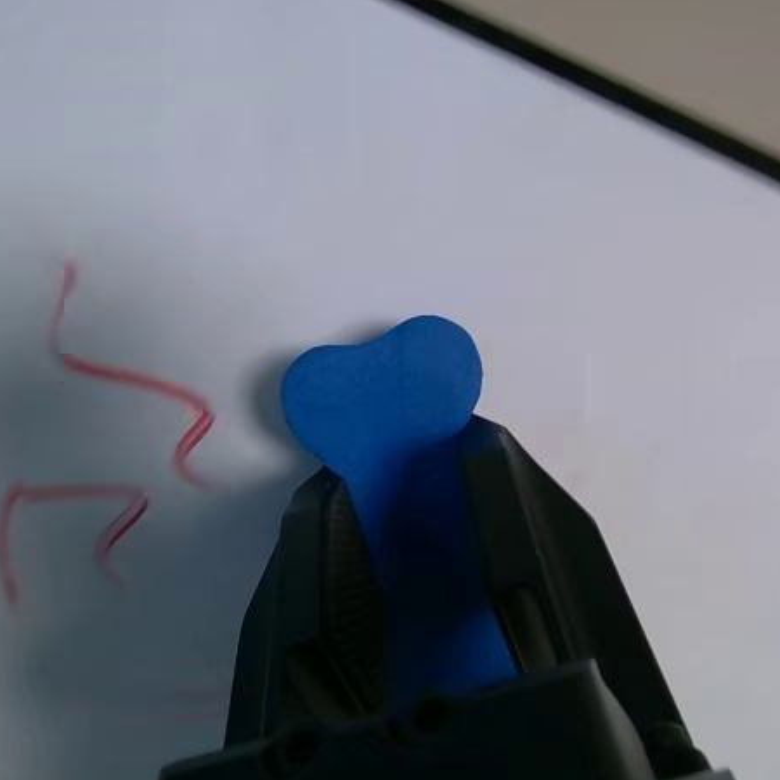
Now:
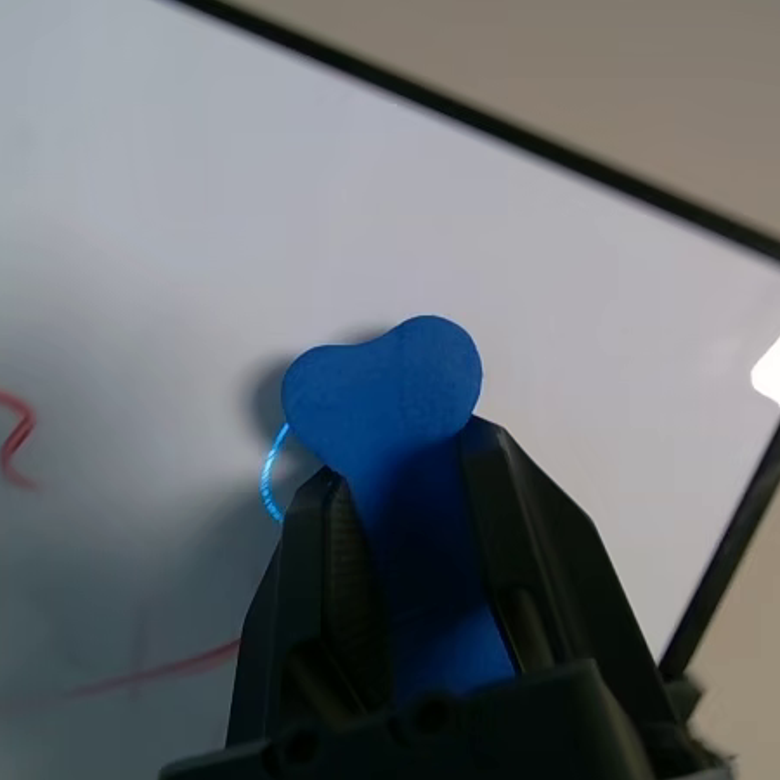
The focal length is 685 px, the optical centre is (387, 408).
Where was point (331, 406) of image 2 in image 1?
moved
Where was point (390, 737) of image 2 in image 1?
on the gripper
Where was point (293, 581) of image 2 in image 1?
on the gripper
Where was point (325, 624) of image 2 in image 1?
on the gripper
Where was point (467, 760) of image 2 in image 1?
on the gripper
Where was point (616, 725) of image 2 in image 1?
on the gripper
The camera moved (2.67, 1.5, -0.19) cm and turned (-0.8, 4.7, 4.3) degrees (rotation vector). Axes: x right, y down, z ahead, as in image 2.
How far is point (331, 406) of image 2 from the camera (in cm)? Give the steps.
Match in image 1: it moved, so can't triangulate
Depth ≈ 12.9 cm
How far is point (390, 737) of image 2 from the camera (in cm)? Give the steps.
Match in image 1: it moves with the camera, so can't triangulate
Depth ≈ 6.5 cm
